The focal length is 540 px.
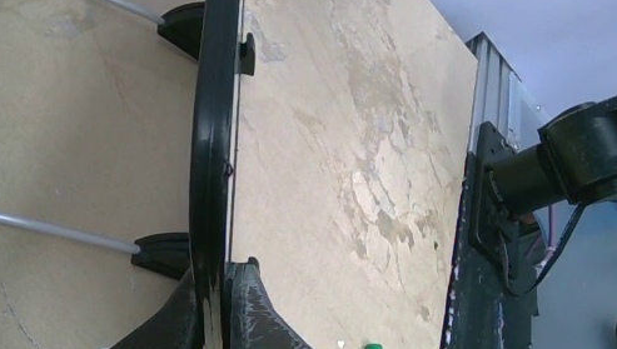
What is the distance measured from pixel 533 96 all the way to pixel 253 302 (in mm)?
826

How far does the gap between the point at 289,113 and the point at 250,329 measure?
32.3 centimetres

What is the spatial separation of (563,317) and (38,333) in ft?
1.80

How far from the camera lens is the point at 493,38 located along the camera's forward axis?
0.80m

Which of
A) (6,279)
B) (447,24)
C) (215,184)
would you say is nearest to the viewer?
(215,184)

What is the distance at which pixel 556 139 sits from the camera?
20.77 inches

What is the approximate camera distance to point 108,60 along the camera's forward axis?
0.31m

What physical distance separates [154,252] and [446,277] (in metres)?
0.29

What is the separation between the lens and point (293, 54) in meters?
0.45

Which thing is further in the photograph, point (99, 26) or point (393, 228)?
point (393, 228)

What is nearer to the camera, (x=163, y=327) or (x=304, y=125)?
(x=163, y=327)

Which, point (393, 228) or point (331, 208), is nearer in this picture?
point (331, 208)

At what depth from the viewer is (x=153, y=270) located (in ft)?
0.89

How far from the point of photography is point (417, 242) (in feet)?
1.54

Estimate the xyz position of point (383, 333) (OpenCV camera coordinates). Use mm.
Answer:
(52, 113, 387)

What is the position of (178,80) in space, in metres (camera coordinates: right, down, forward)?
(-0.085, -0.061, 0.343)

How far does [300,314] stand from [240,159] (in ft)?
0.35

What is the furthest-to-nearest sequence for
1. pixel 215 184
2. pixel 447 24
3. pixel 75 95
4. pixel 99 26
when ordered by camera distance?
pixel 447 24, pixel 99 26, pixel 75 95, pixel 215 184

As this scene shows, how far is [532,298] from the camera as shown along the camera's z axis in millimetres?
561

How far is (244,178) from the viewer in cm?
35.0

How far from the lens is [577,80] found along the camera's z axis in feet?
2.68

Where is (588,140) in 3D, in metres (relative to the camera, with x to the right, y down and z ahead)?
(0.249, -0.030, 0.508)

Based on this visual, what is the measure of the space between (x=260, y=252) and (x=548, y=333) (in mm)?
366
